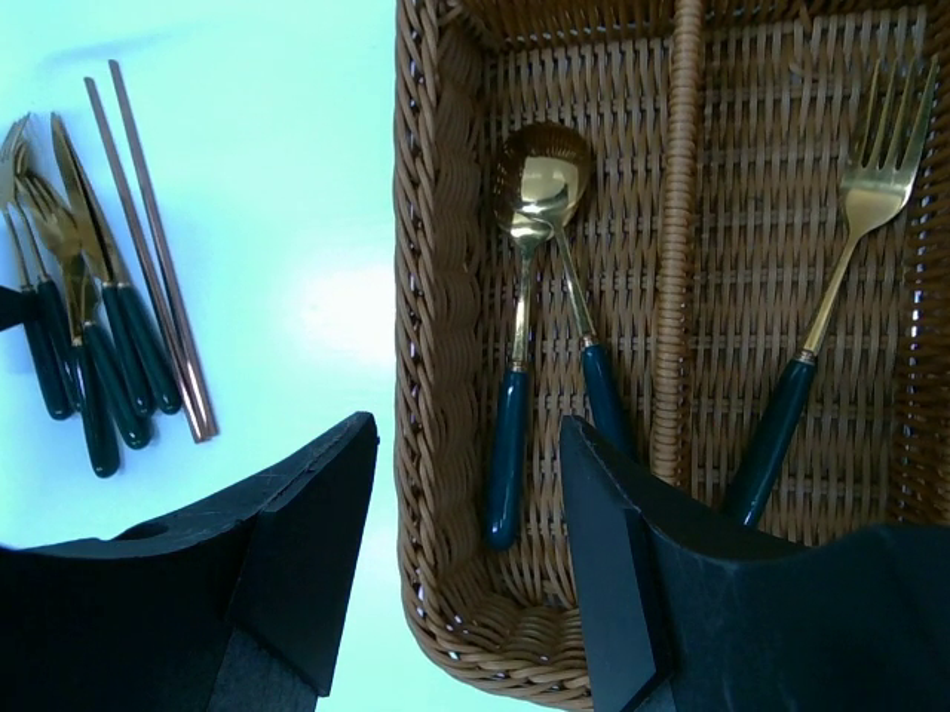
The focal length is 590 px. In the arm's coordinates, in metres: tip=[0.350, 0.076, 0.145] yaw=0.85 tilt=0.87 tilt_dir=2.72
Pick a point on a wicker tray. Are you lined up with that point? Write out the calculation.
Wicker tray: at (714, 110)
Going straight down, the gripper lands at: (564, 381)
Error right in the picture ≈ 0.061 m
Error up in the picture ≈ 0.114 m
Picture right, in the arm's axes = (cos(yaw), sin(yaw)) = (cos(0.85), sin(0.85)) = (0.660, 0.751)
Picture up, in the arm's axes = (-sin(yaw), cos(yaw)) = (-0.751, 0.660)
Move = error right × picture right + error up × picture up = 0.061 × (0.660, 0.751) + 0.114 × (-0.751, 0.660) = (-0.045, 0.121) m
Target = tip + move = (0.350, 0.076) + (-0.045, 0.121) = (0.305, 0.197) m
Length of the move = √((-0.045)² + 0.121²) = 0.129 m
Lined up (within 0.02 m)? 0.129 ≥ 0.02, so no
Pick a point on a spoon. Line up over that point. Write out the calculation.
Spoon: at (542, 174)
Going straight down, the gripper lands at: (564, 381)
Error right in the picture ≈ -0.009 m
Error up in the picture ≈ 0.091 m
Picture right, in the arm's axes = (cos(yaw), sin(yaw)) = (cos(0.85), sin(0.85)) = (0.660, 0.751)
Picture up, in the arm's axes = (-sin(yaw), cos(yaw)) = (-0.751, 0.660)
Move = error right × picture right + error up × picture up = -0.009 × (0.660, 0.751) + 0.091 × (-0.751, 0.660) = (-0.074, 0.053) m
Target = tip + move = (0.350, 0.076) + (-0.074, 0.053) = (0.276, 0.129) m
Length of the move = √((-0.074)² + 0.053²) = 0.091 m
Lined up before moving (within 0.02 m)? 0.091 ≥ 0.02, so no
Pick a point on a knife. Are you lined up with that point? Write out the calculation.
Knife: at (146, 370)
Going straight down, the gripper lands at: (564, 381)
Error right in the picture ≈ -0.248 m
Error up in the picture ≈ -0.004 m
Picture right, in the arm's axes = (cos(yaw), sin(yaw)) = (cos(0.85), sin(0.85)) = (0.660, 0.751)
Picture up, in the arm's axes = (-sin(yaw), cos(yaw)) = (-0.751, 0.660)
Move = error right × picture right + error up × picture up = -0.248 × (0.660, 0.751) + (-0.004) × (-0.751, 0.660) = (-0.161, -0.189) m
Target = tip + move = (0.350, 0.076) + (-0.161, -0.189) = (0.189, -0.113) m
Length of the move = √((-0.161)² + (-0.189)²) = 0.248 m
Lined up (within 0.02 m)? 0.248 ≥ 0.02, so no
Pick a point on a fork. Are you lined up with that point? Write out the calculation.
Fork: at (876, 186)
Going straight down, the gripper lands at: (564, 381)
Error right in the picture ≈ 0.120 m
Error up in the picture ≈ 0.079 m
Picture right, in the arm's axes = (cos(yaw), sin(yaw)) = (cos(0.85), sin(0.85)) = (0.660, 0.751)
Picture up, in the arm's axes = (-sin(yaw), cos(yaw)) = (-0.751, 0.660)
Move = error right × picture right + error up × picture up = 0.120 × (0.660, 0.751) + 0.079 × (-0.751, 0.660) = (0.020, 0.142) m
Target = tip + move = (0.350, 0.076) + (0.020, 0.142) = (0.370, 0.218) m
Length of the move = √(0.020² + 0.142²) = 0.143 m
Lined up (within 0.02 m)? 0.143 ≥ 0.02, so no
